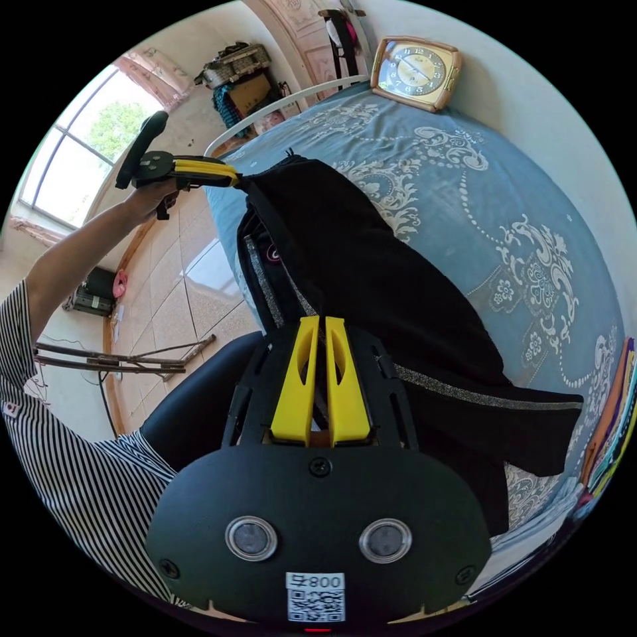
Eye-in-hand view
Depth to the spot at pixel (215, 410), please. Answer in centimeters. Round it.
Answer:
31
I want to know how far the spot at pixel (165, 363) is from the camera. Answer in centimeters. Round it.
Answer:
106
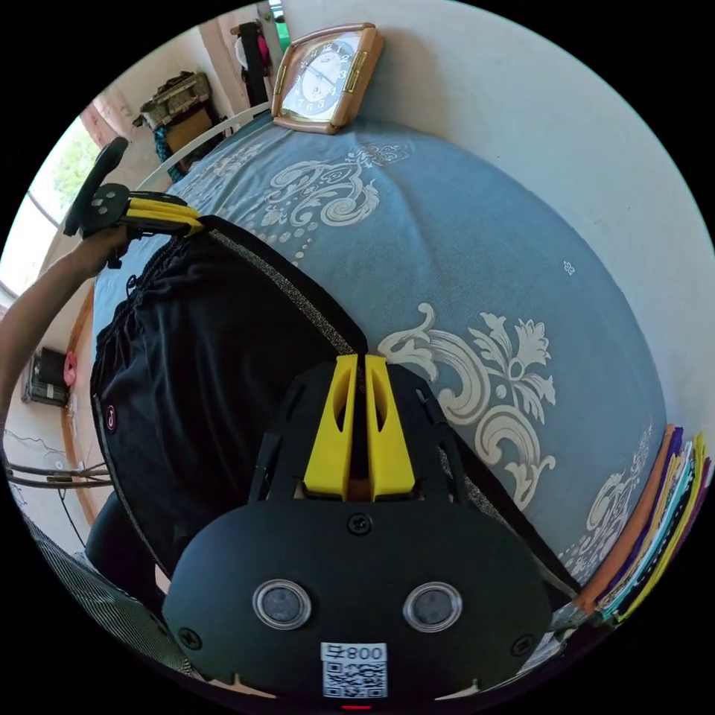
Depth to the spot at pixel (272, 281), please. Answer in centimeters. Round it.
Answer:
24
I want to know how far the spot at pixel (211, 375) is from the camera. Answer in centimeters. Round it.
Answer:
23
